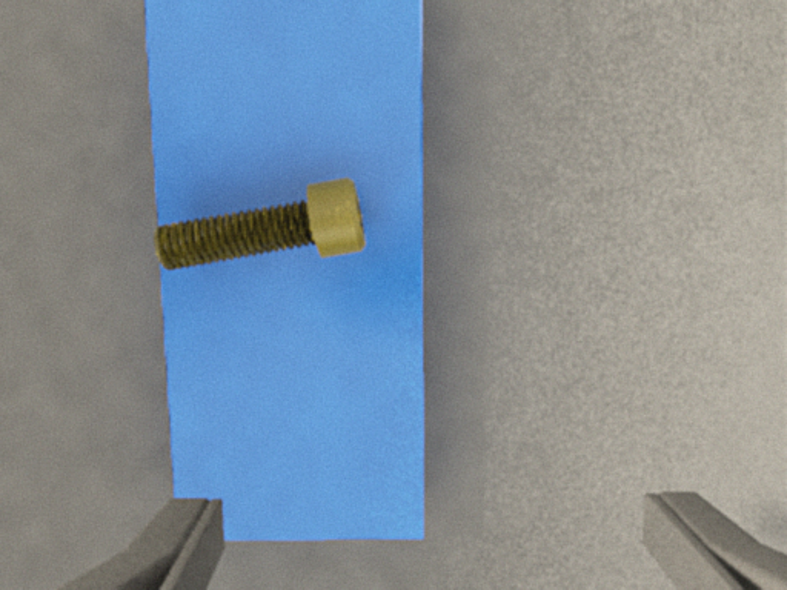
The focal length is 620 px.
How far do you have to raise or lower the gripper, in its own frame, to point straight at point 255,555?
12.4 cm down
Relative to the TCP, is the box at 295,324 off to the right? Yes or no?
No
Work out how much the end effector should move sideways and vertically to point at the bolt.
5.6 cm to the left, 5.2 cm up
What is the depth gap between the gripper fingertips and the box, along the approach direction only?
About 15.7 cm
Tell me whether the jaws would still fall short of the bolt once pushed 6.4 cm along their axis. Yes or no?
Yes
